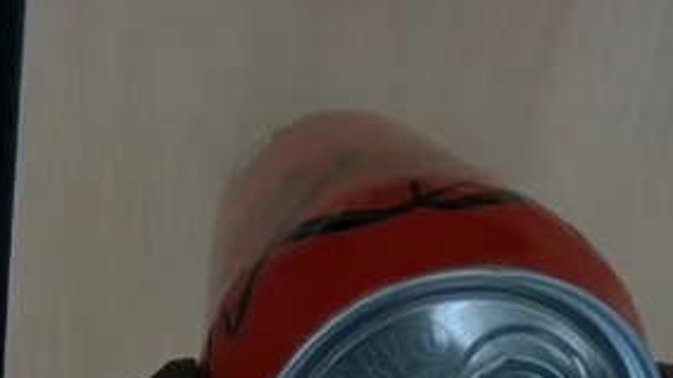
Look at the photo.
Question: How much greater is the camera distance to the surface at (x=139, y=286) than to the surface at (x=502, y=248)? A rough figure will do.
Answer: The surface at (x=139, y=286) is more remote from the camera than the surface at (x=502, y=248) by 5 inches.

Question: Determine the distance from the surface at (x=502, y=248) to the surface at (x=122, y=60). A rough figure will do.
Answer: The vector from the surface at (x=502, y=248) to the surface at (x=122, y=60) has a length of 6 inches.

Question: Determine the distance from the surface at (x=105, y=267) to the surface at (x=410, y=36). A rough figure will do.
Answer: The Euclidean distance from the surface at (x=105, y=267) to the surface at (x=410, y=36) measures 4 inches.

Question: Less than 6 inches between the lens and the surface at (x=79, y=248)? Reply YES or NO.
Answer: NO.

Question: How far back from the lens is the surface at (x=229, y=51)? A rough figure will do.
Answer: The distance from the camera to the surface at (x=229, y=51) is 8 inches.

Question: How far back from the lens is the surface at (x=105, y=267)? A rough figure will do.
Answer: The distance between the camera and the surface at (x=105, y=267) comes out to 8 inches.

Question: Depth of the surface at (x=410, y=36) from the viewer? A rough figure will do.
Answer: The estimated depth of the surface at (x=410, y=36) from the camera is 8 inches.

